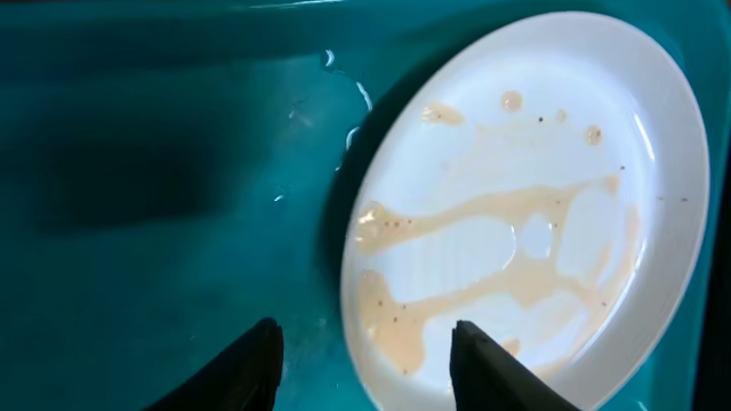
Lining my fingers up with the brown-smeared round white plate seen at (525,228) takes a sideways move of 72mm right.
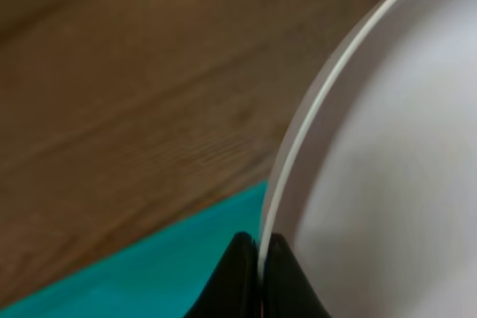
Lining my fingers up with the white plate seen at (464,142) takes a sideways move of 61mm right.
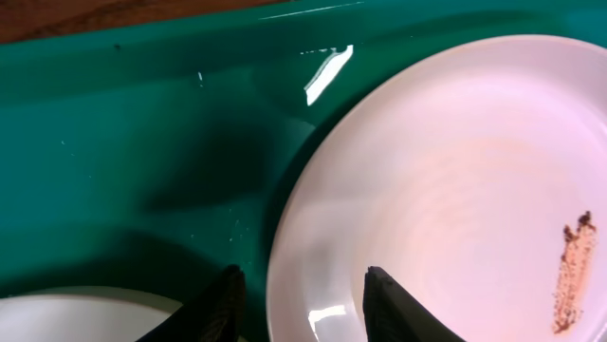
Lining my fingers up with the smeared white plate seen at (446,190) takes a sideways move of 61mm right.
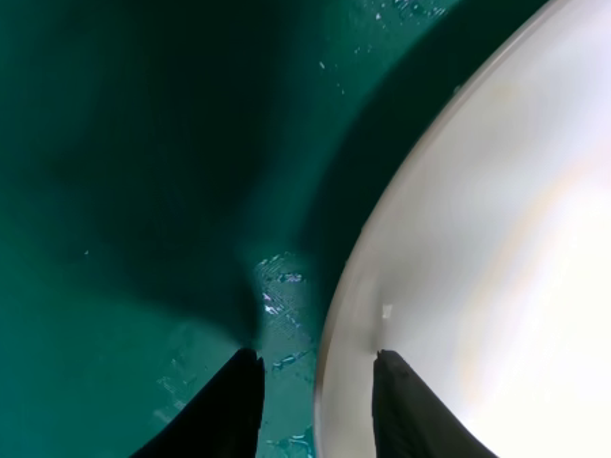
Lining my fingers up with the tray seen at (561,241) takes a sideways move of 54mm right.
